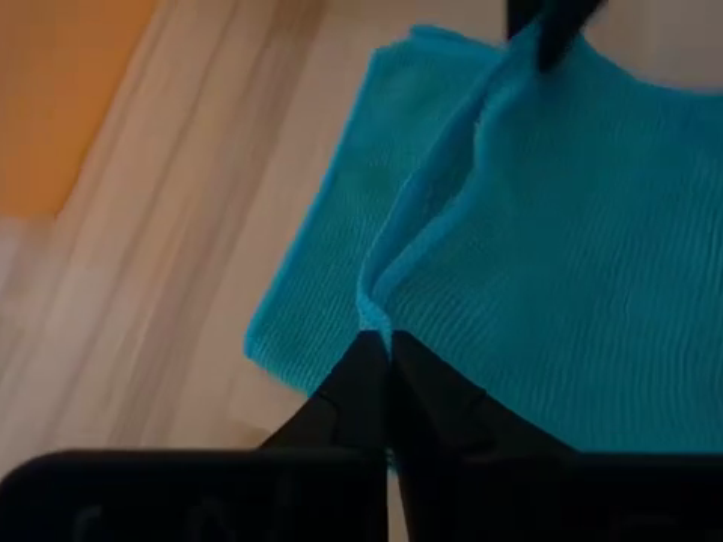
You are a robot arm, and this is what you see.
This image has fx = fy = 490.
Is the distance from the camera to point (225, 92) smaller than the distance from the camera to point (463, 229)? Return JSON.

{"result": false}

Point (648, 252) — depth? In m, please. Return JSON.

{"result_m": 0.145}

In the actual world, point (445, 378) is how far from point (463, 229)? In m, please. Return JSON.

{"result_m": 0.085}

Depth to point (445, 378), please. In m, please. Return JSON.

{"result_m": 0.081}

Quick one: depth of point (663, 187)? In m, please. Return JSON.

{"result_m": 0.150}

What's the depth to point (378, 291)? In m, please. Return JSON.

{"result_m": 0.157}

